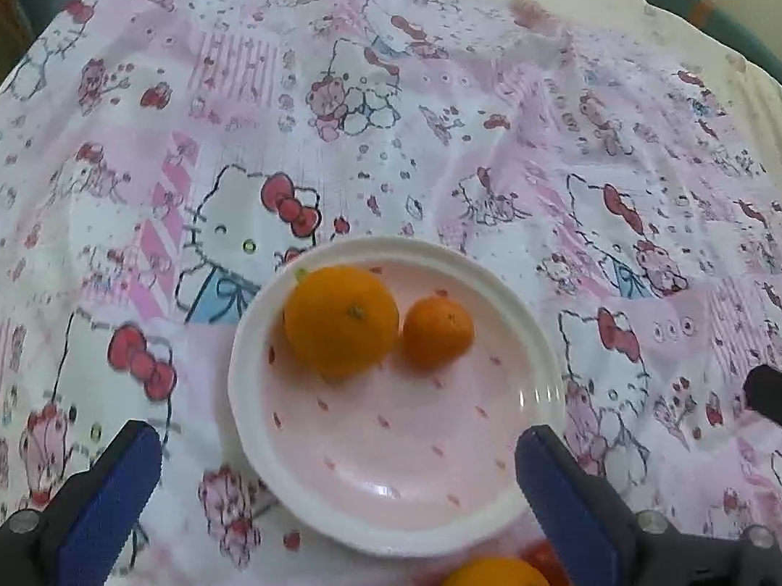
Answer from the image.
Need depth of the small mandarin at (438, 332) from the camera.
25.4 centimeters
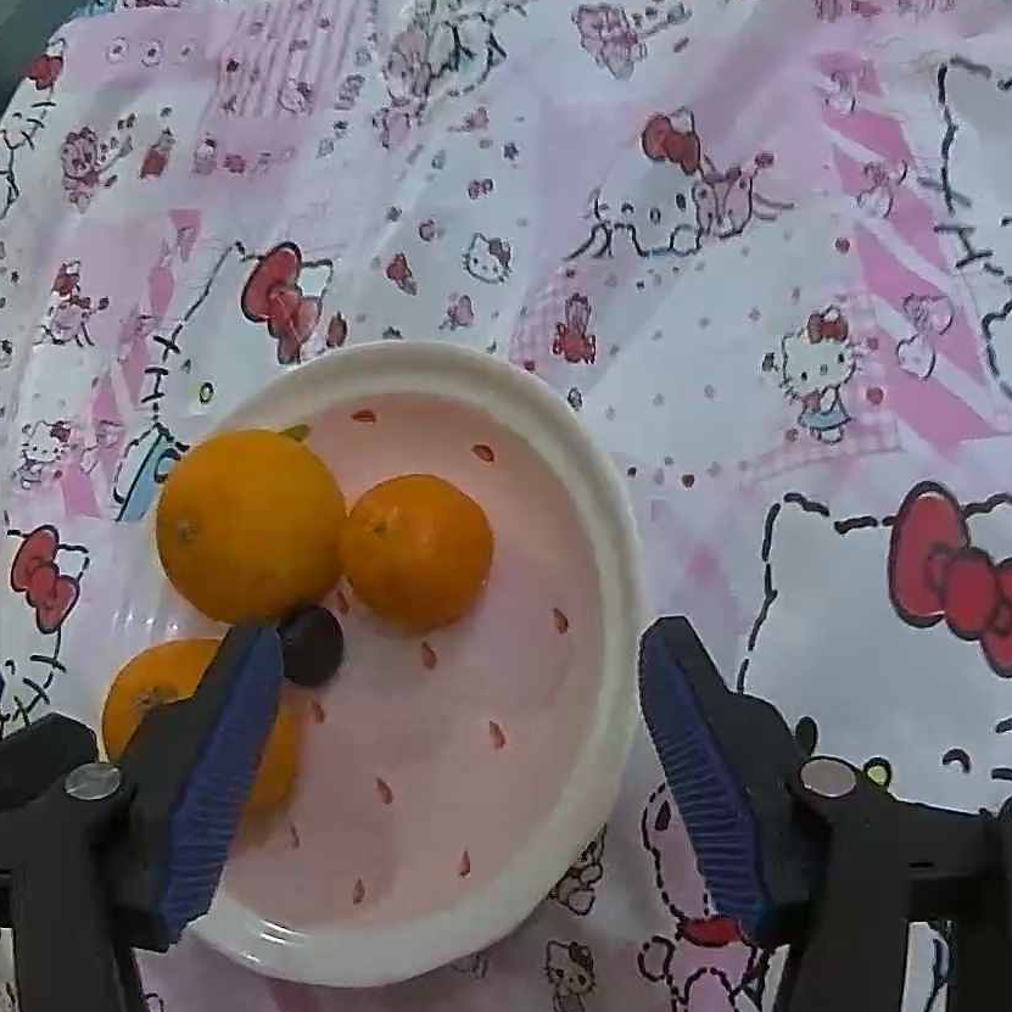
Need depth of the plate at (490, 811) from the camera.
18.4 centimeters
